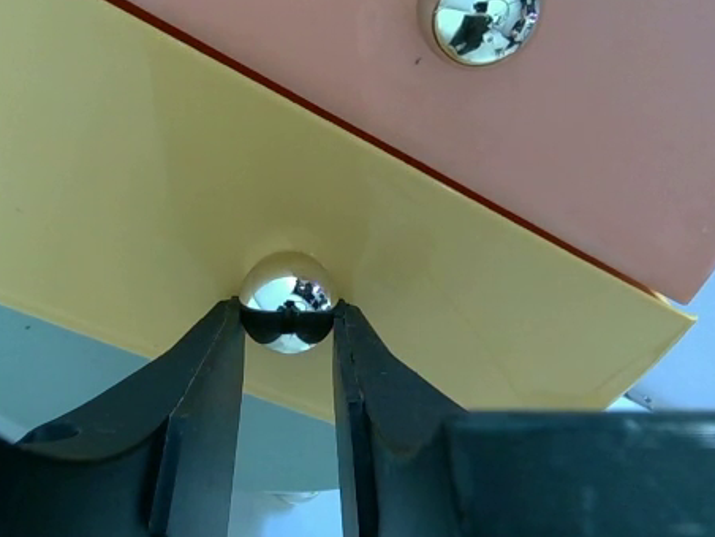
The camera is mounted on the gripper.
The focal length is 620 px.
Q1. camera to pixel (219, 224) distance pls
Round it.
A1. ~0.14m

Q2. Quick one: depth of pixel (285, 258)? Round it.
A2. ~0.14m

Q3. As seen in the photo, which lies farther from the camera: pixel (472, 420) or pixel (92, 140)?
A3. pixel (92, 140)

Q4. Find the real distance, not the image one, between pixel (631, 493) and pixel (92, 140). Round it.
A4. ~0.12m

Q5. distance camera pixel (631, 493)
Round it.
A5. ~0.03m

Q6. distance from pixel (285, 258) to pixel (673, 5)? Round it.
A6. ~0.10m

